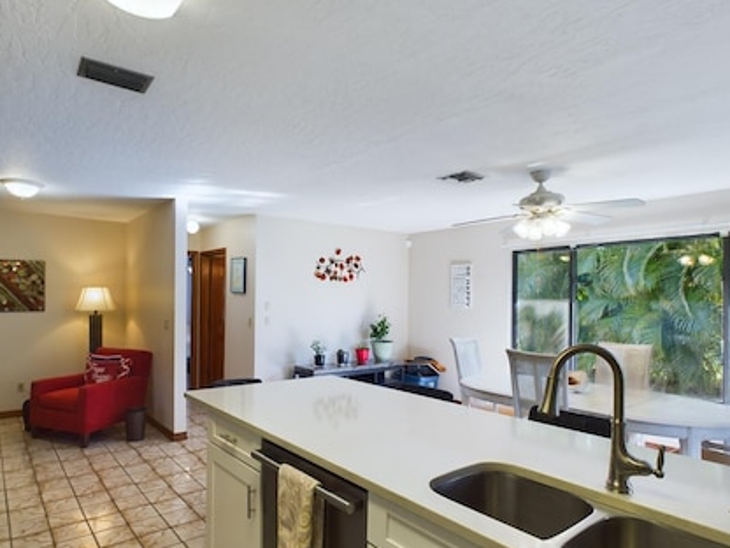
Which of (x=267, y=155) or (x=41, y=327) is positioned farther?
(x=41, y=327)

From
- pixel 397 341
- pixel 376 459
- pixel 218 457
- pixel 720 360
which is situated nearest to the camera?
pixel 376 459

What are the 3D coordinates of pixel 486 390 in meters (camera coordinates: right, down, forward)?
(0.95, 0.96, 4.00)

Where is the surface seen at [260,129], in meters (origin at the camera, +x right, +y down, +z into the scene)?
(-0.60, -0.80, 2.55)

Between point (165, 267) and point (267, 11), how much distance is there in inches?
134

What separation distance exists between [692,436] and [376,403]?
1996 millimetres

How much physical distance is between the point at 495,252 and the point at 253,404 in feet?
14.8

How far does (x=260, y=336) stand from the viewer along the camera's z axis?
5.23 m

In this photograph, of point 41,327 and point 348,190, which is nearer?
point 348,190

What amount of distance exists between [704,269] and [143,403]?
5468 millimetres

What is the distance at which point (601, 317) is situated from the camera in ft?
17.4

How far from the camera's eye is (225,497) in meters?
2.00

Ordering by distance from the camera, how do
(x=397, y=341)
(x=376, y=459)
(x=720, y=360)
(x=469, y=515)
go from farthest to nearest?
(x=397, y=341) > (x=720, y=360) > (x=376, y=459) > (x=469, y=515)

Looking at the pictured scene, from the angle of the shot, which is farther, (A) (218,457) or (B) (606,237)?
(B) (606,237)

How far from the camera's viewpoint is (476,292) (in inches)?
243

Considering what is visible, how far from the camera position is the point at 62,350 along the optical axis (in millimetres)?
5093

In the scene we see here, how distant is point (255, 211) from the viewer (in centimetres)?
514

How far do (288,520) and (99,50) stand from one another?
6.03ft

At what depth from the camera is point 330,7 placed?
1.49m

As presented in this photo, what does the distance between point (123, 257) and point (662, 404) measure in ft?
18.4

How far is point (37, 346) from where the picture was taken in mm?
4921

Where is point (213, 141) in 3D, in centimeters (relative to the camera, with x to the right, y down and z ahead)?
(-93, -79, 271)

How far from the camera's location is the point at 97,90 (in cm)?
197
